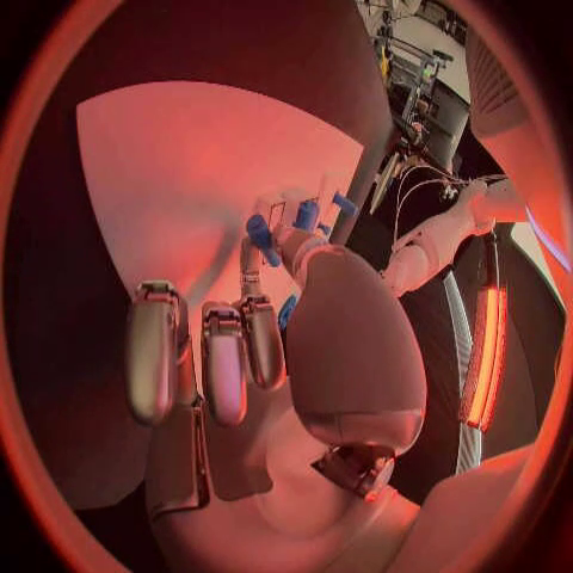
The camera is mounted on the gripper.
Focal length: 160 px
[request] Which object has the greater depth, pixel (287,300) or pixel (211,244)?
[reply] Pixel (287,300) is further.
[request] What is the depth value of pixel (333,151)? Measure in centimetres.
[reply] 17.8 centimetres or so.
[request] How far does the camera sit from pixel (184,174)? Measure in centimetres.
[reply] About 6.9 centimetres.
[request] Estimate the distance between the camera and pixel (319,155). Measure in centimetres.
[reply] It's roughly 16.0 centimetres from the lens.
[request] Distance, pixel (333,151) to pixel (223,199)? Measure in centimetres.
[reply] The distance is about 16.4 centimetres.
[request] Measure the straight-line distance from pixel (184,174) to pixel (211,244). Measure in centimetres.
[reply] I get 4.8 centimetres.
[request] Estimate depth: pixel (223,199). Measure in centimetres.
[reply] 10.0 centimetres from the camera.
[request] What depth does the camera see pixel (242,159) at? Measure in centimetres.
[reply] 9.4 centimetres.
